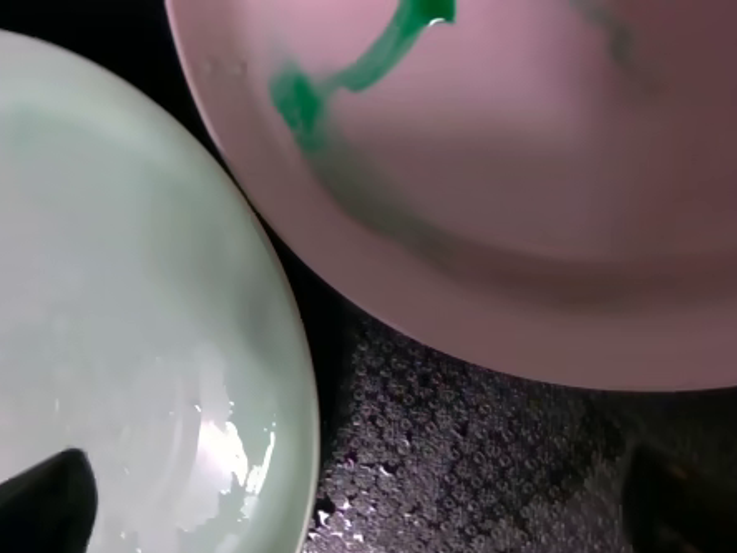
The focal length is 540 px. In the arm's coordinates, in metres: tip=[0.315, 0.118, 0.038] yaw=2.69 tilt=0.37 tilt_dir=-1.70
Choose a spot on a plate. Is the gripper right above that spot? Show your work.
Plate: at (60, 313)
Spot straight below the gripper: (373, 406)
Error right in the picture ≈ -0.091 m
Error up in the picture ≈ 0.025 m
Picture right, in the arm's axes = (cos(yaw), sin(yaw)) = (cos(2.69), sin(2.69)) = (-0.900, 0.436)
Picture up, in the arm's axes = (-sin(yaw), cos(yaw)) = (-0.436, -0.900)
Move = error right · picture right + error up · picture up = -0.091 · (-0.900, 0.436) + 0.025 · (-0.436, -0.900) = (0.071, -0.062) m
Goal = tip + move = (0.315, 0.118) + (0.071, -0.062) = (0.386, 0.056) m
Length of the move = √(0.071² + (-0.062)²) = 0.094 m
Lined up (within 0.02 m)? 0.094 ≥ 0.02, so no
